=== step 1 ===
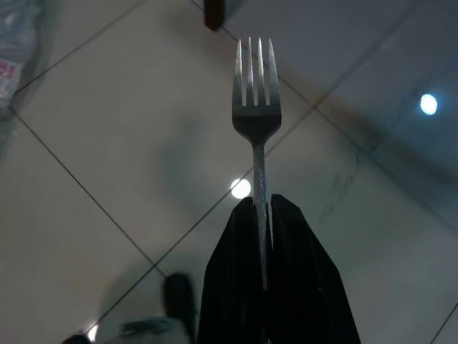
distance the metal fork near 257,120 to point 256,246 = 0.066 m.
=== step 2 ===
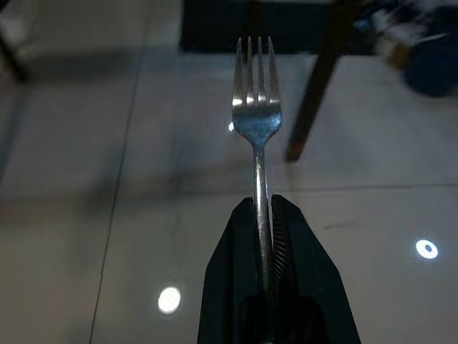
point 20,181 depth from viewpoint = 0.950 m.
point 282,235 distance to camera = 0.085 m.
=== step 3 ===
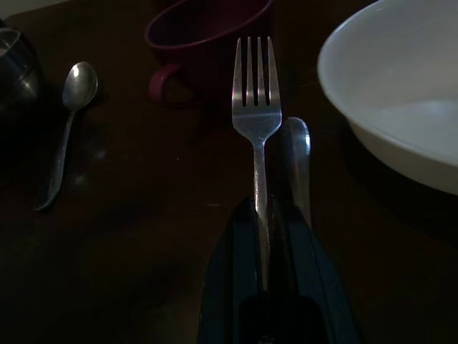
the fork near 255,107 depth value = 0.130 m.
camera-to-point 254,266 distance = 0.072 m.
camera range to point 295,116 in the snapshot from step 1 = 0.806 m.
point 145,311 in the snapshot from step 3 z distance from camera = 0.147 m.
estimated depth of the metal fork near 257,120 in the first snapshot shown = 0.129 m.
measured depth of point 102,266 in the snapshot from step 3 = 0.171 m.
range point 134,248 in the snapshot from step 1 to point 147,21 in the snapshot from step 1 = 0.657 m.
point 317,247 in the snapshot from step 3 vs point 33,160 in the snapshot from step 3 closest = Point 317,247 in the snapshot from step 3.
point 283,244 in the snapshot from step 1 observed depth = 0.078 m.
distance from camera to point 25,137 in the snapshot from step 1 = 0.759 m.
